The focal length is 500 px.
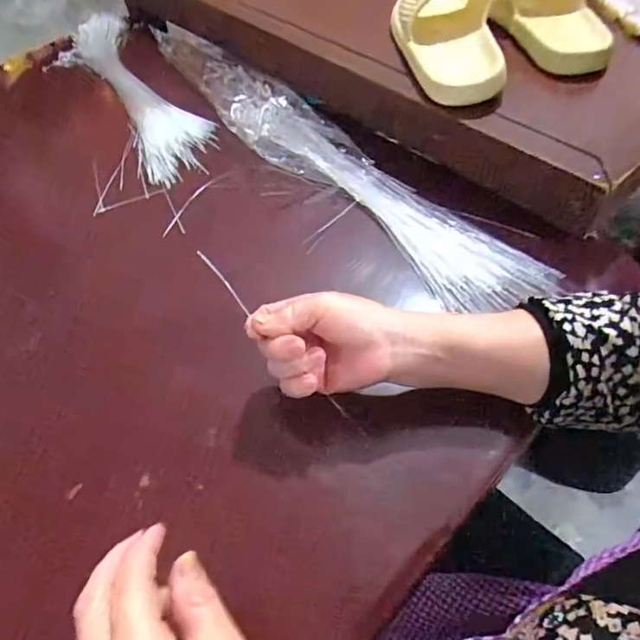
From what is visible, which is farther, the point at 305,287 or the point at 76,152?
the point at 76,152

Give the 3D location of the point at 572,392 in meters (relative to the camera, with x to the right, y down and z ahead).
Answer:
(0.177, 0.051, 0.348)

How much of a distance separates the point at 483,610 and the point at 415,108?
537 millimetres

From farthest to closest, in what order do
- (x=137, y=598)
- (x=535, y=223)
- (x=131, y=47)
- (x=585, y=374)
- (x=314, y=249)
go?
(x=131, y=47) → (x=314, y=249) → (x=535, y=223) → (x=585, y=374) → (x=137, y=598)

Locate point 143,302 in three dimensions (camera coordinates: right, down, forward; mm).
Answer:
(-225, -23, 632)

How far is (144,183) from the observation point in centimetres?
62.4

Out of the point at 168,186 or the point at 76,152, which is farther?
the point at 76,152

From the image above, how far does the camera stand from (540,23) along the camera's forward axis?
575 mm

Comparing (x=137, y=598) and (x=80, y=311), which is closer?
(x=137, y=598)

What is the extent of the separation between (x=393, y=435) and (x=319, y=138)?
37.4cm

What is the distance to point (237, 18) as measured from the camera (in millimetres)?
718

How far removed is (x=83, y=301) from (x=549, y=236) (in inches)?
21.33

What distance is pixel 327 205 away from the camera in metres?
0.570

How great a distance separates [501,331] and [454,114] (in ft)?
0.869

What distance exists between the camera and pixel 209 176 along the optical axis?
2.029 ft

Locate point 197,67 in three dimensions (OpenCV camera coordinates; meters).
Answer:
(-0.180, -0.373, 0.730)

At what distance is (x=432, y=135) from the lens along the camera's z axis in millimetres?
563

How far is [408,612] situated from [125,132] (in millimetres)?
704

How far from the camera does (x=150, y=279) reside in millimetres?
620

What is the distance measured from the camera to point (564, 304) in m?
0.377

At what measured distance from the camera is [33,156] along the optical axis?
2.451 ft

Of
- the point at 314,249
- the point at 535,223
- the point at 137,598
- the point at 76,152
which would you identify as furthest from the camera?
the point at 76,152

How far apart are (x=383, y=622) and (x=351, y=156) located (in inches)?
20.78
